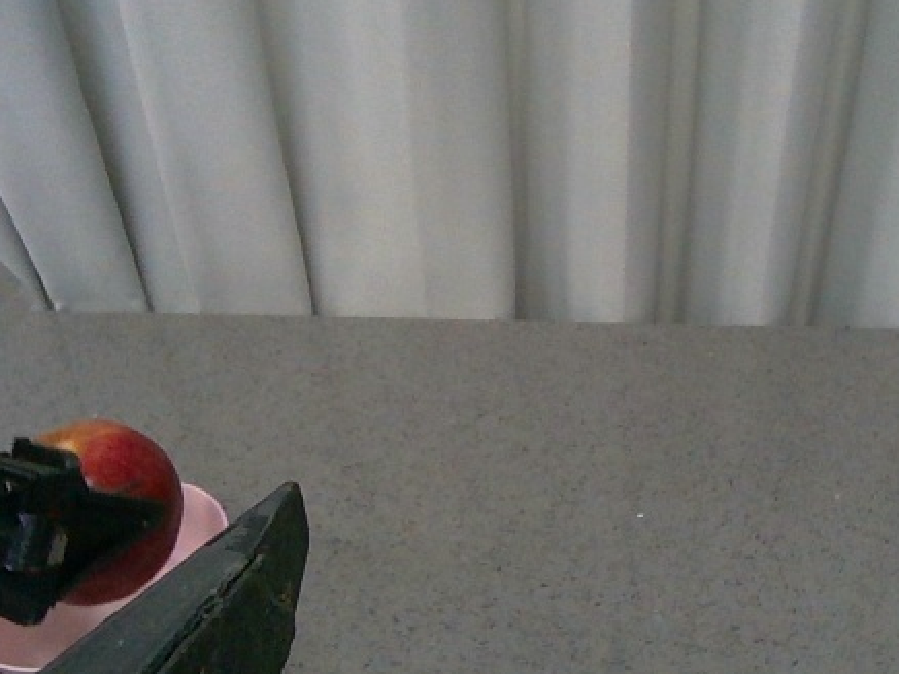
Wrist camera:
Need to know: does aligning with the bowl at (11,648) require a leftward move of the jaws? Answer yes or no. Yes.
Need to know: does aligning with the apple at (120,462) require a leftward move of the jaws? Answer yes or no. Yes.
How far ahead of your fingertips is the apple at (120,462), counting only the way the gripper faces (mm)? Around 198 millimeters.
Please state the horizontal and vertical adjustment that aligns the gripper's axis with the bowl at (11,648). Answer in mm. 275 millimeters left / 266 millimeters down.
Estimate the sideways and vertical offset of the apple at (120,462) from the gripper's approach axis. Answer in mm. 198 millimeters left / 161 millimeters down.
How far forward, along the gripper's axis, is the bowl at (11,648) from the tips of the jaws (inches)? Around 7.3 inches.
